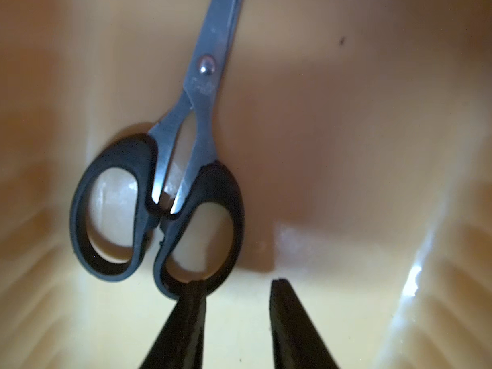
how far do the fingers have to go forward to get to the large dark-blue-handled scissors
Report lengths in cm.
1.7
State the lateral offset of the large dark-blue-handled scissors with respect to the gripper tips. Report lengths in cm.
left 3.2
